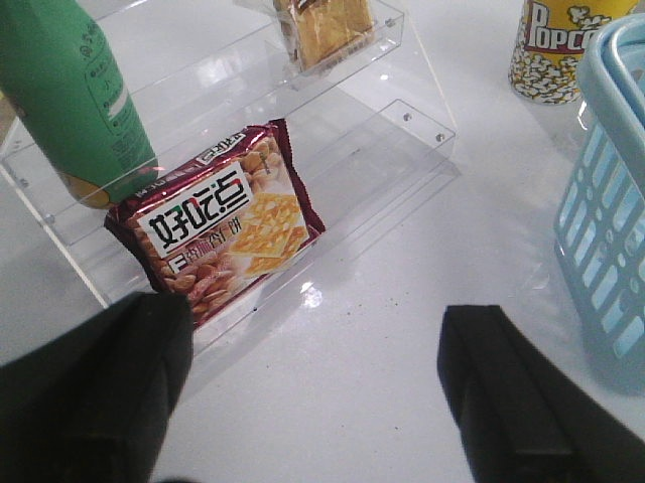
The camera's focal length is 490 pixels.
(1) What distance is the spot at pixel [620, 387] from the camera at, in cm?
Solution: 36.3
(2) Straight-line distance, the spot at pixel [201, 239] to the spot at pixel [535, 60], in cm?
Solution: 39.8
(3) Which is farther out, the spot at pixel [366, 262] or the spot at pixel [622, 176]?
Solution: spot at pixel [366, 262]
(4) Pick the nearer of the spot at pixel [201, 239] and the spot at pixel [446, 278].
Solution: spot at pixel [201, 239]
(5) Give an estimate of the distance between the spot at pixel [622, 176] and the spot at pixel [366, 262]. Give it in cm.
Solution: 20.7
